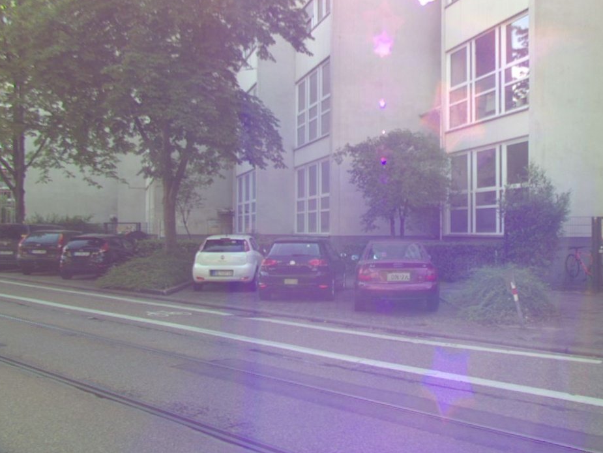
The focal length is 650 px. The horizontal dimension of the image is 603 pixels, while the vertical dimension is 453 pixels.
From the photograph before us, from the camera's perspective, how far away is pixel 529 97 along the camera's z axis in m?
18.4

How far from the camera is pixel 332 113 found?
2402 centimetres

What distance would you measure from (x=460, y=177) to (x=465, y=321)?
42.7ft

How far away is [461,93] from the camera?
77.4ft

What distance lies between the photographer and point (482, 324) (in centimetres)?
1055

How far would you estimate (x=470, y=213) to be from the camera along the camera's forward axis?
21877 mm

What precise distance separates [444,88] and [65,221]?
29.9 m

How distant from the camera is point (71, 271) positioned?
21.8 metres

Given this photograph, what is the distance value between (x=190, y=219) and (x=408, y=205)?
1771cm

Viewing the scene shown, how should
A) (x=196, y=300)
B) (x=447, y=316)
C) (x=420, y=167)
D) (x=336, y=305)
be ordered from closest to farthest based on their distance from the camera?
(x=447, y=316) → (x=336, y=305) → (x=196, y=300) → (x=420, y=167)

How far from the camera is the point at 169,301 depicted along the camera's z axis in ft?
51.3

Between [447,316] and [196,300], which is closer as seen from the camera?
[447,316]

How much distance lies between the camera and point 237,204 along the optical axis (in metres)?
34.1

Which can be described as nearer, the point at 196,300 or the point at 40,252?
the point at 196,300

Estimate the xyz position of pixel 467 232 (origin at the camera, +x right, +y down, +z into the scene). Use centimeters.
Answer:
(577, 19, 2200)

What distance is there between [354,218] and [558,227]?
921 centimetres

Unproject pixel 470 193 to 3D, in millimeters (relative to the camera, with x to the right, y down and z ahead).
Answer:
(5850, -1098, 21869)

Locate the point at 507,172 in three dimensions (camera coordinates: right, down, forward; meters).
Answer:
(6.48, -1.65, 19.74)

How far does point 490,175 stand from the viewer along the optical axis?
23887mm

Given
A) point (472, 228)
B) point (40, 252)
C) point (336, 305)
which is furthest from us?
point (472, 228)

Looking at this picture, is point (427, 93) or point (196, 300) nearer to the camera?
point (196, 300)

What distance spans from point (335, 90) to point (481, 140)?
19.6 feet

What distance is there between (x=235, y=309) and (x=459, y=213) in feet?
46.1
